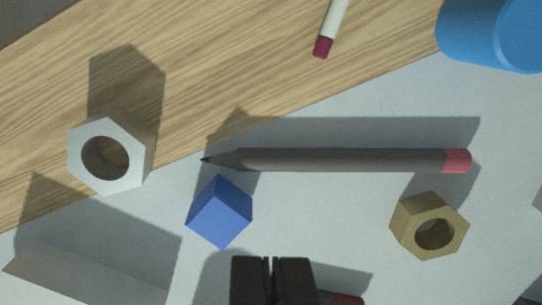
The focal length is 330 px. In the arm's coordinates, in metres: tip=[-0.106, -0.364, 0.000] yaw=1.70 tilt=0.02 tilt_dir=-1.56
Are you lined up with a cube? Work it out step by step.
Cube: pixel (220, 212)
Spot straight below the gripper: (262, 171)
Offset right in the picture ≈ -0.021 m
Offset up in the picture ≈ -0.015 m
Picture right, in the arm's axes = (cos(yaw), sin(yaw)) = (cos(1.70), sin(1.70)) = (-0.129, 0.992)
Picture up, in the arm's axes = (-sin(yaw), cos(yaw)) = (-0.992, -0.129)
Move = offset right × picture right + offset up × picture up = -0.021 × (-0.129, 0.992) + (-0.015) × (-0.992, -0.129) = (0.018, -0.019) m
New position = tip + move = (-0.106, -0.364) + (0.018, -0.019) = (-0.088, -0.383) m
Distance to move = √(0.018² + (-0.019)²) = 0.026 m
Lined up (within 0.02 m)? 0.026 ≥ 0.02, so no
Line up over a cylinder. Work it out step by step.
Cylinder: pixel (501, 23)
Spot straight below the gripper: (262, 171)
Offset right in the picture ≈ 0.078 m
Offset up in the picture ≈ 0.076 m
Picture right, in the arm's axes = (cos(yaw), sin(yaw)) = (cos(1.70), sin(1.70)) = (-0.129, 0.992)
Picture up, in the arm's axes = (-sin(yaw), cos(yaw)) = (-0.992, -0.129)
Move = offset right × picture right + offset up × picture up = 0.078 × (-0.129, 0.992) + 0.076 × (-0.992, -0.129) = (-0.085, 0.068) m
New position = tip + move = (-0.106, -0.364) + (-0.085, 0.068) = (-0.191, -0.296) m
Distance to move = √((-0.085)² + 0.068²) = 0.109 m
Lined up already (within 0.02 m)? 0.109 ≥ 0.02, so no
